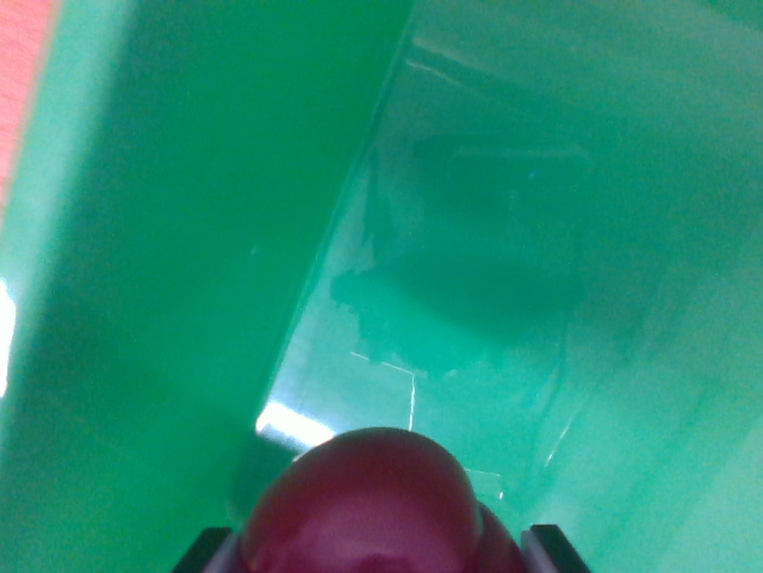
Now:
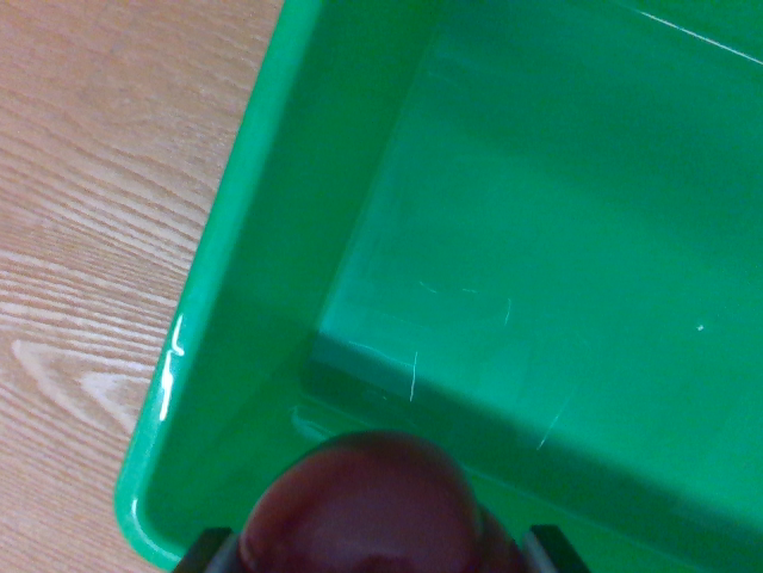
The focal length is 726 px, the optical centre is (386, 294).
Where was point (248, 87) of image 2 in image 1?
hidden
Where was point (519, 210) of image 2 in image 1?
[551, 258]
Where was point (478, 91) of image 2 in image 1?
[491, 79]
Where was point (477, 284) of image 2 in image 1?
[488, 366]
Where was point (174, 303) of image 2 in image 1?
hidden
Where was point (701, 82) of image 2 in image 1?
out of view
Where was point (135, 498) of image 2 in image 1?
out of view
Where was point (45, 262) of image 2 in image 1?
out of view
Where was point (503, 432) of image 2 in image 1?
out of view
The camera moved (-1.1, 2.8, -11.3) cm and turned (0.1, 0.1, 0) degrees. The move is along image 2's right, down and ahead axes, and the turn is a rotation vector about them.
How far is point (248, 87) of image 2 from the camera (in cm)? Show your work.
Same point in image 1: hidden, so can't triangulate
Depth by eye ≈ 35.8 cm
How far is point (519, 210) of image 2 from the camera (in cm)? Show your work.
Same point in image 1: (551, 258)
Lens distortion: small
Corrected for the turn = (551, 258) rotated by (-0.1, -0.1, 0) degrees = (550, 259)
Disparity in y = 259 − 210 = 49 px
Pixels from centre = 259 − 294 = -35 px
Depth = (focal length × move down − pixels from centre × move ahead) ÷ disparity = (726 × 2.8 − (-35) × (-11.3)) ÷ 49 = (2032.8 − 395.5) ÷ 49 = 1637.3 ÷ 49 = 33.4 cm
